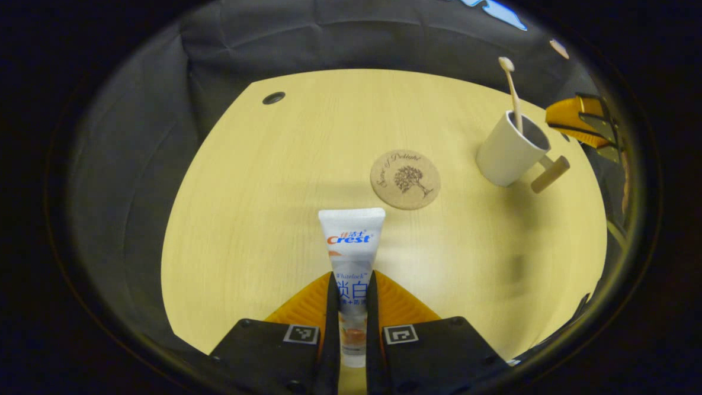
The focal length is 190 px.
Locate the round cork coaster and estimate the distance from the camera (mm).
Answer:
(406, 179), 261 mm

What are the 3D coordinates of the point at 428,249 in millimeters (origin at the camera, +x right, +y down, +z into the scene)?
(99, 76, 218)

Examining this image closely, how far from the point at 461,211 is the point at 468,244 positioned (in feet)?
0.18

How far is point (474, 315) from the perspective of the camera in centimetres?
16.6

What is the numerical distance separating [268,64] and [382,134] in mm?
565

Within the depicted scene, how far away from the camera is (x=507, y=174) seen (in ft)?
0.69

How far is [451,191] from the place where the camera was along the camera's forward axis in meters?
0.25

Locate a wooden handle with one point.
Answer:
(550, 174)

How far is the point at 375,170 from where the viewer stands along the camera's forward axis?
0.27 m

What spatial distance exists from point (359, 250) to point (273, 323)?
0.07 m

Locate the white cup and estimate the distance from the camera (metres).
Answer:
(507, 151), 0.182 metres

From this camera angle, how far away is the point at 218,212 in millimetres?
255

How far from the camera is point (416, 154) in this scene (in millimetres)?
282

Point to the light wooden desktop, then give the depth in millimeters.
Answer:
(258, 217), 249 millimeters

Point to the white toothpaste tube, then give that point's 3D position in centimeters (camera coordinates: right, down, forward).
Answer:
(351, 240), at (0.0, 3.1, 11.6)

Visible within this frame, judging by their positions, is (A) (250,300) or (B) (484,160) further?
(B) (484,160)

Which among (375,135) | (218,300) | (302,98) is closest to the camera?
(218,300)

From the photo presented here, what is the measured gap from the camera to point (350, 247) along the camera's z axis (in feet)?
0.38

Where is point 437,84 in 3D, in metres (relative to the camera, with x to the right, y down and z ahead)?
(0.243, -0.360, 0.395)

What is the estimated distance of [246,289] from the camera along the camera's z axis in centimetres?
20.0

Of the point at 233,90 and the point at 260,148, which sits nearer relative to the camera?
the point at 260,148

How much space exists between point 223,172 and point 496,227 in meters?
0.48

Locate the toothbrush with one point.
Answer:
(513,95)
